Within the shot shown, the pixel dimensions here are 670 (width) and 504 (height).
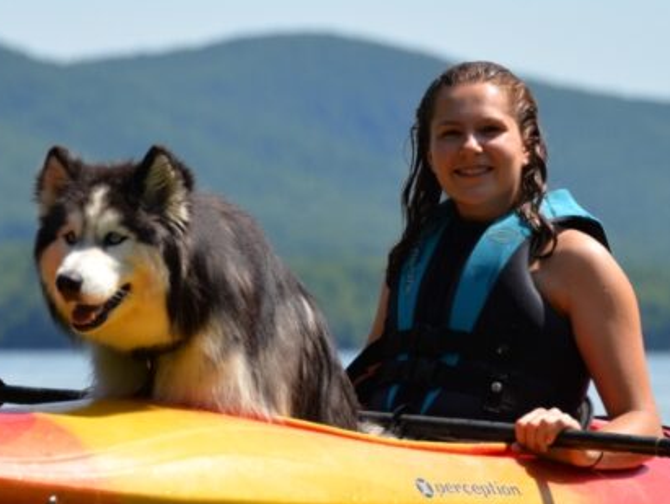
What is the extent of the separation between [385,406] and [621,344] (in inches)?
44.0

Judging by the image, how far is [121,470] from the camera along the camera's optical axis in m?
7.65

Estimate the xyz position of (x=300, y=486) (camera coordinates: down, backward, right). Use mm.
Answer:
(850, -7993, -124)

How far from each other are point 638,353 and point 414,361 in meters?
0.97

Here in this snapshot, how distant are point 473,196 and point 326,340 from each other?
983 mm

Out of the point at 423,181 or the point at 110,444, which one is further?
the point at 423,181

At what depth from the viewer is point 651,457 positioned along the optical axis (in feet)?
30.6

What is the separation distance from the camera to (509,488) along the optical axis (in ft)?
27.8

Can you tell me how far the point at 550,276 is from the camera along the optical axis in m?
8.72

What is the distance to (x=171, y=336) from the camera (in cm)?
777

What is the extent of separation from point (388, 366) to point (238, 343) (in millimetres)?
1460

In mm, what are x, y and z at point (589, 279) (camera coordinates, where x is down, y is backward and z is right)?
(107, -8595, 988)

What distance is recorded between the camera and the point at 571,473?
886 centimetres

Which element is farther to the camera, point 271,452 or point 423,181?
point 423,181

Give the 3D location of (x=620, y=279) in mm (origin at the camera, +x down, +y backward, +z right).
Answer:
(107, -8583, 1106)

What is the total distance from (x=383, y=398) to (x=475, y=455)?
2.58 feet

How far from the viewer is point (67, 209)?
24.6 feet

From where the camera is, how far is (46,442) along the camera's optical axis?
7.62m

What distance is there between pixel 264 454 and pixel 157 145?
1.19 meters

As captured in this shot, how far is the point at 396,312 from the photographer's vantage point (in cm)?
924
